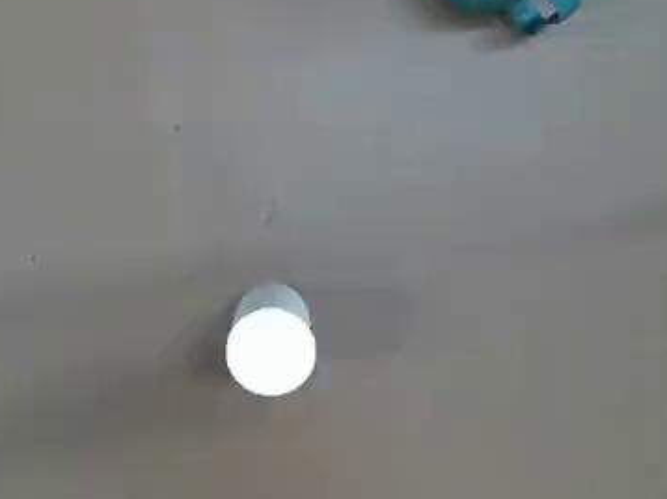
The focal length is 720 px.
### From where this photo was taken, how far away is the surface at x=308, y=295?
57.1 cm

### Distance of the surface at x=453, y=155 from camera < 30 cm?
no

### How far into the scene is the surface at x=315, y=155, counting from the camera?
55.9 cm

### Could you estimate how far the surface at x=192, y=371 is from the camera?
57.1 cm

